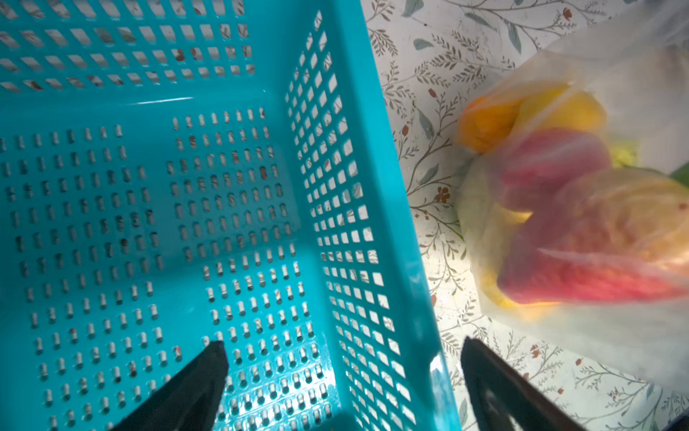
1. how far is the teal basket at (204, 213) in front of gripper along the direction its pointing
About 0.102 m, forward only.
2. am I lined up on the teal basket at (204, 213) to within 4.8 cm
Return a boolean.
false
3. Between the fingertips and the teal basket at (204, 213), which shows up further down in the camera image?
The fingertips are further down in the camera image.
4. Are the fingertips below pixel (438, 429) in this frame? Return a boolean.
False.
